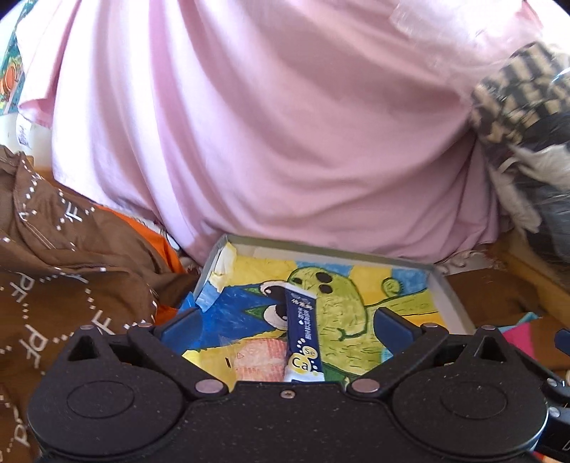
From the viewpoint of this photo, point column 140, row 203 is 337mm away.
Comparing point column 216, row 368 and point column 305, row 181, the smaller distance from the camera belongs to point column 216, row 368.
Point column 172, row 365 has a depth from the camera of 67mm.
Point column 361, row 277 sits 396mm from the camera.
The camera sees point column 265, row 155 at a depth of 370mm.
